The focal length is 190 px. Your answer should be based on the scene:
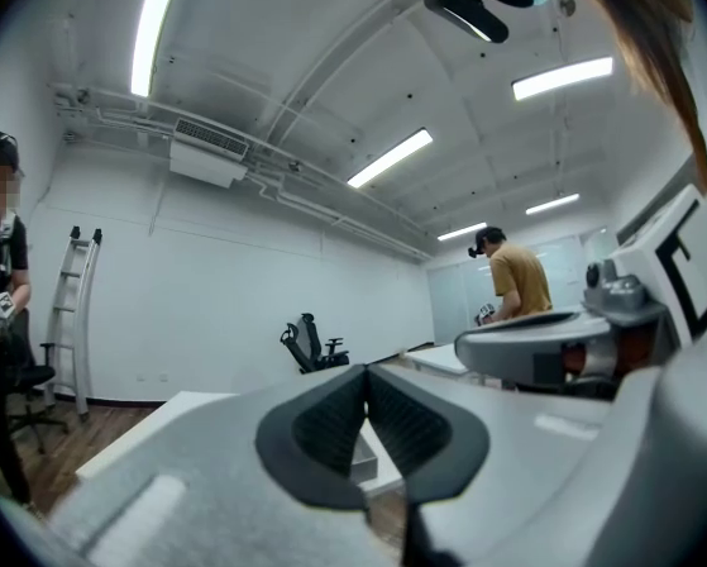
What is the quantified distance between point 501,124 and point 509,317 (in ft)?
8.963

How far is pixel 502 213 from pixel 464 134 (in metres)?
2.621

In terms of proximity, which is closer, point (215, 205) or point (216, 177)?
point (216, 177)

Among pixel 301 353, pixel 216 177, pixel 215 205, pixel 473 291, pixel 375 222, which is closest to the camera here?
pixel 301 353

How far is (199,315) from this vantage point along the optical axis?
1651 millimetres

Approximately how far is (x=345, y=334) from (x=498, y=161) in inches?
150.40

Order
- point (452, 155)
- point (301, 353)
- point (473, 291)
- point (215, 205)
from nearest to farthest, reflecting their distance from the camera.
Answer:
1. point (301, 353)
2. point (215, 205)
3. point (452, 155)
4. point (473, 291)

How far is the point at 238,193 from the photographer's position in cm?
209.1

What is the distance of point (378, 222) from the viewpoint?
3684 mm

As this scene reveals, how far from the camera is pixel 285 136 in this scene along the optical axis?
1724mm

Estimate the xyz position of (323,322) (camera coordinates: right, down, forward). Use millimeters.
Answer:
(-431, 552, 2676)

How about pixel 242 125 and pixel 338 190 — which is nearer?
pixel 242 125

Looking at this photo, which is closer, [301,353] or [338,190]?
[301,353]

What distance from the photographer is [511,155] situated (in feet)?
7.095

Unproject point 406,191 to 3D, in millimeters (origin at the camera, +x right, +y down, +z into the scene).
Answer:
(963, -1656, 3158)

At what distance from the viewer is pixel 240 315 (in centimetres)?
195.3

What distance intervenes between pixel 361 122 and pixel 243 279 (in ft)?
7.578

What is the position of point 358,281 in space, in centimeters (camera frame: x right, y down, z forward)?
(8.8, -3.2, 329.7)

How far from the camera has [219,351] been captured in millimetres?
1730

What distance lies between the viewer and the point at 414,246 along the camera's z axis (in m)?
4.466

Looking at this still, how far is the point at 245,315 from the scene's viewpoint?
199.5cm

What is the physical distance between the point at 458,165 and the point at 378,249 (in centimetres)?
212.8

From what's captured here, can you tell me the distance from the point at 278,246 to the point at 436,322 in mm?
4013
